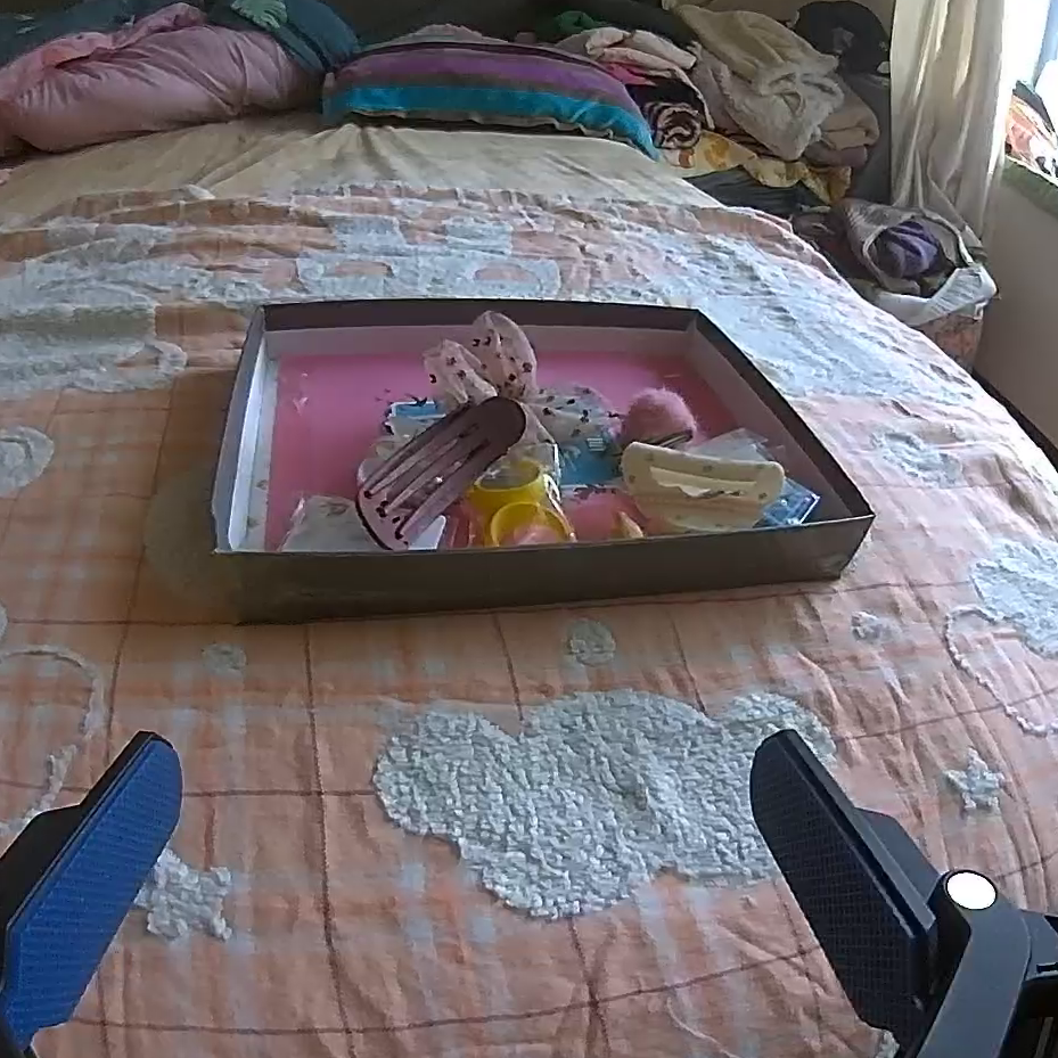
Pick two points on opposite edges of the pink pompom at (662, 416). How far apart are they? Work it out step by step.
Actual span ≈ 3.8 cm
Edges: (624, 416), (694, 416)
Span in pixels = 694 - 624 = 70 px
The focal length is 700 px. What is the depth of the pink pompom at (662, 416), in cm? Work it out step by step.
Depth = focal length × actual span / span in pixels = 700 × 3.8 / 70 = 38.0 cm
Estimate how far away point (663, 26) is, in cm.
143.8
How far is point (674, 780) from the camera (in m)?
0.245
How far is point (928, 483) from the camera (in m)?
0.398
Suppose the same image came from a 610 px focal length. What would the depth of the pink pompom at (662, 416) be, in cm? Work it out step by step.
Depth = focal length × actual span / span in pixels = 610 × 3.8 / 70 = 33.1 cm
